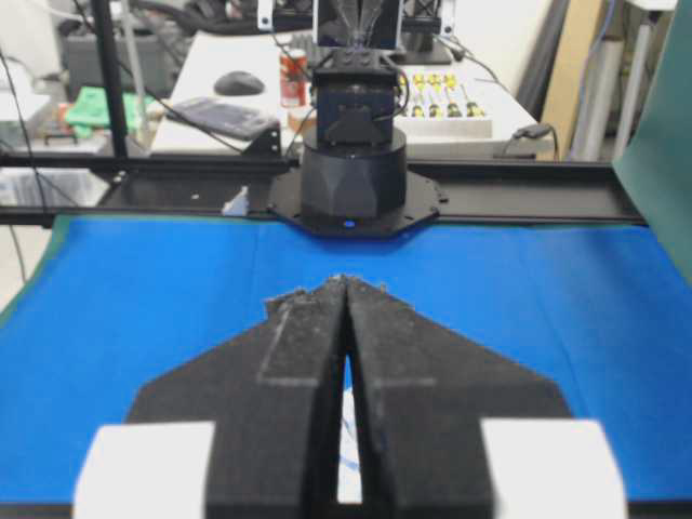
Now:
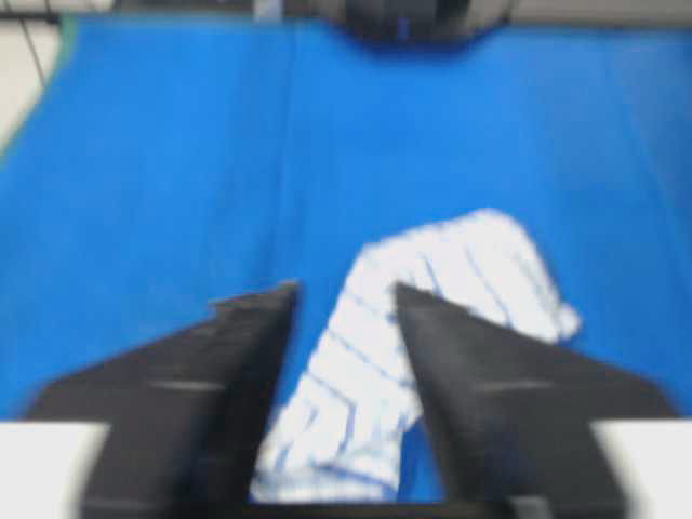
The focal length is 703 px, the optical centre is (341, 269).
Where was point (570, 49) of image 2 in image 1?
[487, 240]
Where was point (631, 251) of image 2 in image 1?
hidden
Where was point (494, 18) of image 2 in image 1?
[425, 216]
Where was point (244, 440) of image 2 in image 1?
on the gripper
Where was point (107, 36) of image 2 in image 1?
[94, 228]
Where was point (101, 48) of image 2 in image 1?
[88, 237]
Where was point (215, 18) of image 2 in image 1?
[189, 215]
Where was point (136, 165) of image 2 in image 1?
[115, 328]
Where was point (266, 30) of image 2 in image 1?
[233, 225]
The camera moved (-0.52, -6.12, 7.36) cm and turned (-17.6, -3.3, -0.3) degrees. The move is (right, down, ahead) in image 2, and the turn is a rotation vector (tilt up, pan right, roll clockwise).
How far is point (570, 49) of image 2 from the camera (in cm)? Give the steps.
Same point in image 1: (487, 240)
Lens distortion: small
With the camera's turn undone = (487, 240) rotated by (17.6, 3.3, 0.3) degrees = (542, 12)
Parallax in y = 12 - 49 = -37 px
Pixels from centre = 12 - 269 = -257 px
Depth = (focal length * move down - pixels from centre * move ahead) / parallax = (703 * (-6.12) - (-257) * 7.36) / (-37) = (-4302.36 - (-1891.52)) / (-37) = -2410.84 / (-37) = 65.2 cm
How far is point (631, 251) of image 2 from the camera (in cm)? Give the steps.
Same point in image 1: hidden, so can't triangulate
Estimated depth ≈ 48.4 cm
